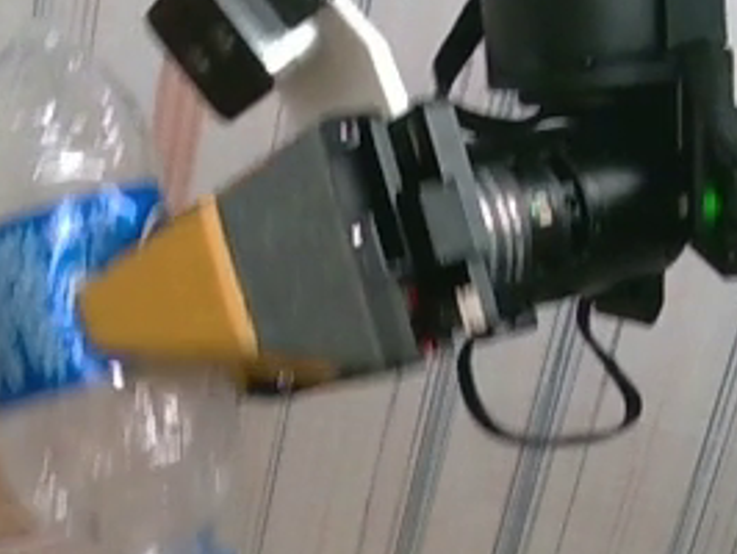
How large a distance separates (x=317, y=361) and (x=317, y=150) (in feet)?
0.164

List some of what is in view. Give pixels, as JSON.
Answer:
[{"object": "clear bottle", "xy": [31, 286]}]

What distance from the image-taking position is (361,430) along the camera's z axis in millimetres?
778

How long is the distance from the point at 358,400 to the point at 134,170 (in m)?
0.521

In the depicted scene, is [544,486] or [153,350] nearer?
[153,350]

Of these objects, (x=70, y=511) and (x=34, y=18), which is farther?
(x=34, y=18)

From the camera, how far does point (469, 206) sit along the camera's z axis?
0.907 feet

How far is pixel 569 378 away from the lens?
0.740 meters

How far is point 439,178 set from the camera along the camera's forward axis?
0.274 metres

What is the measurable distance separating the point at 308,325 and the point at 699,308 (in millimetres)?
517

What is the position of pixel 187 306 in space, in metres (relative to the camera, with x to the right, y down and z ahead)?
(-0.041, 0.007, 0.243)

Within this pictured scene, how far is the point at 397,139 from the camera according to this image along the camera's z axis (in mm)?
275

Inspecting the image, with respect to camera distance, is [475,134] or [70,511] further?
[475,134]

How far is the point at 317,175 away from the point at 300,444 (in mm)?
555

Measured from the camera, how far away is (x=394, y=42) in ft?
2.383

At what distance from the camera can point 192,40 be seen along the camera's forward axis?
31.1 cm

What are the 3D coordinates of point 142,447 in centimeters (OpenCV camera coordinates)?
(-5.4, 4.1, 25.4)

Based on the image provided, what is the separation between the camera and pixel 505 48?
0.334 m
